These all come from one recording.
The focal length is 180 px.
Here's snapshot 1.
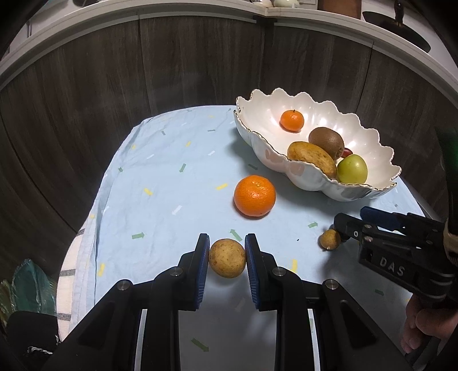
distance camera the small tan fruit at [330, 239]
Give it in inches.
Approximately 6.0 inches.
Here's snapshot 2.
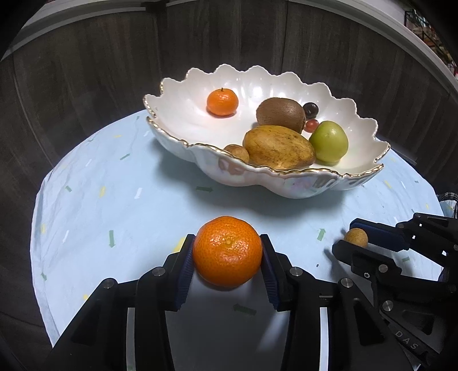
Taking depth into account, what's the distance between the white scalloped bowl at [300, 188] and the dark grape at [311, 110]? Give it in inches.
Approximately 7.7 inches.
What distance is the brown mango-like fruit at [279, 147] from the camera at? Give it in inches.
Approximately 5.8 inches.
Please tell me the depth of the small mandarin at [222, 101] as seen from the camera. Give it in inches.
Approximately 8.7 inches.
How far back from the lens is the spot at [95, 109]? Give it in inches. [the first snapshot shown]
Approximately 11.7 inches.
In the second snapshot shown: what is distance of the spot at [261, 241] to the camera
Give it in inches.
Approximately 4.2 inches.
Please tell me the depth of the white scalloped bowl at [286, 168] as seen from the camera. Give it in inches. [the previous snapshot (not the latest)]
Approximately 6.8 inches.
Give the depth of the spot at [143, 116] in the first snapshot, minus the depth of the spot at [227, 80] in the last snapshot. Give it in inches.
5.9 inches.
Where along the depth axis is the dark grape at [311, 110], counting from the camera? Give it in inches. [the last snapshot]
Approximately 8.9 inches.
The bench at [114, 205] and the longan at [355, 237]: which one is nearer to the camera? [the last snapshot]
The longan.
